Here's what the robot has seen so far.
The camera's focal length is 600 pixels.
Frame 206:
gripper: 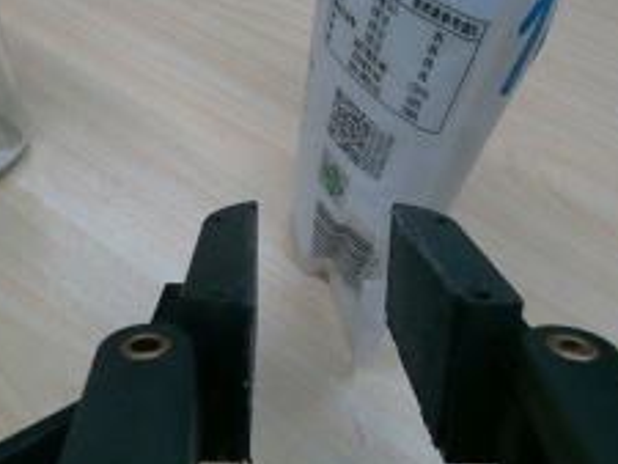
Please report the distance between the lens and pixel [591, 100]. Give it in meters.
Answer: 0.299 m
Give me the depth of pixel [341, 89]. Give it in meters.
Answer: 0.140 m
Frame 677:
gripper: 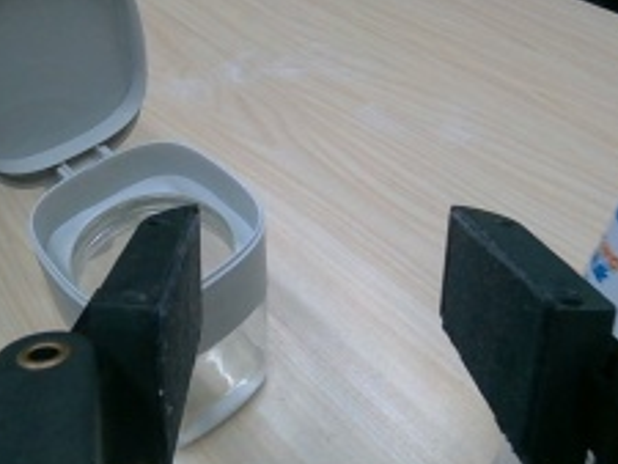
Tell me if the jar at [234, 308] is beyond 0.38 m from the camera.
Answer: no
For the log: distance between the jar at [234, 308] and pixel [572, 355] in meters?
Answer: 0.149 m
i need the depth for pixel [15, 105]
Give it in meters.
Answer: 0.207 m
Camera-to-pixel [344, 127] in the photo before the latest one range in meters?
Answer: 0.144 m
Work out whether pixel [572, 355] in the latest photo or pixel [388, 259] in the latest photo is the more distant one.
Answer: pixel [388, 259] in the latest photo
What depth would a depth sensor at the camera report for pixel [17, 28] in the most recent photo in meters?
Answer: 0.195 m
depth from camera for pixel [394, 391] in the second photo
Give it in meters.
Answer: 0.279 m
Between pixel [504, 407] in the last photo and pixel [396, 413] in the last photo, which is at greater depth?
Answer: pixel [396, 413] in the last photo
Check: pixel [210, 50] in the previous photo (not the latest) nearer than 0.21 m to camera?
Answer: no
